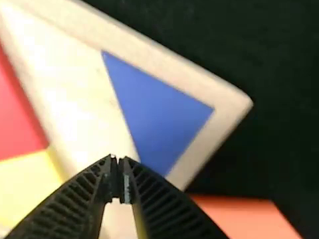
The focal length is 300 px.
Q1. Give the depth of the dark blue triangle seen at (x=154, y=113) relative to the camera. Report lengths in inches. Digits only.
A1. 4.9

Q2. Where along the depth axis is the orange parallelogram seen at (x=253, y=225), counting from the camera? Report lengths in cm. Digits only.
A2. 14.3

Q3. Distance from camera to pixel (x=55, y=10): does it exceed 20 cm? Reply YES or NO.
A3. NO

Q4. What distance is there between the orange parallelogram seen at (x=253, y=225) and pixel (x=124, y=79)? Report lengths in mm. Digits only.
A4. 90

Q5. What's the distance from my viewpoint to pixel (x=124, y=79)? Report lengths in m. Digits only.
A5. 0.117

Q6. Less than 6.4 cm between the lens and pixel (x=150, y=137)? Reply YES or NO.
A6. NO

